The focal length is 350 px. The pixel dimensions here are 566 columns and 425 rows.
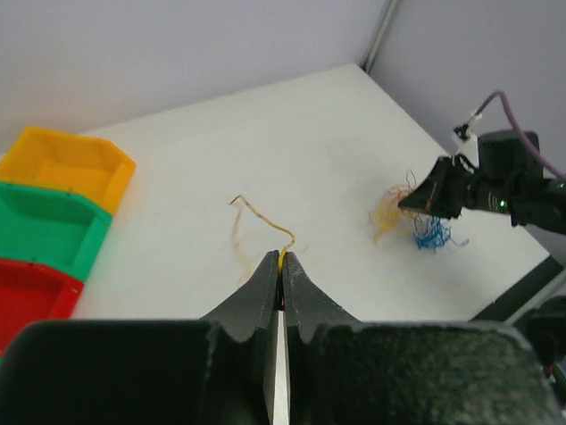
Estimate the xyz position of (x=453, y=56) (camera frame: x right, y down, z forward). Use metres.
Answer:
(0.406, -0.372, 0.839)

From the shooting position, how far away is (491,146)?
472 mm

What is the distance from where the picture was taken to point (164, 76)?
72.6 cm

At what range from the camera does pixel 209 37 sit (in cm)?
71.2

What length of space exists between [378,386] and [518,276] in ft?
2.71

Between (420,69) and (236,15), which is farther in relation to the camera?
(420,69)

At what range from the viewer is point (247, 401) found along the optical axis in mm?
56

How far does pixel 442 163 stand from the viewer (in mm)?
569

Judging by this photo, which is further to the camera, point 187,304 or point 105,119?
point 105,119

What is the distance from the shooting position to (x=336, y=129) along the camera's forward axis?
0.85 metres

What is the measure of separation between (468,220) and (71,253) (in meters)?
0.77

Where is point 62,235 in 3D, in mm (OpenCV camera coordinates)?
(-372, 38, 583)

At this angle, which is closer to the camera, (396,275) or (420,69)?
(396,275)

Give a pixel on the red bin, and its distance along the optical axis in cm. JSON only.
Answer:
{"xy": [27, 297], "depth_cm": 51.6}

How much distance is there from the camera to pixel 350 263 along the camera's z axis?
0.65 meters

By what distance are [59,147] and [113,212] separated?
6.82 inches

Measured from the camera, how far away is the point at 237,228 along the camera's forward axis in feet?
2.13

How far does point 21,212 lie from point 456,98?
958 mm
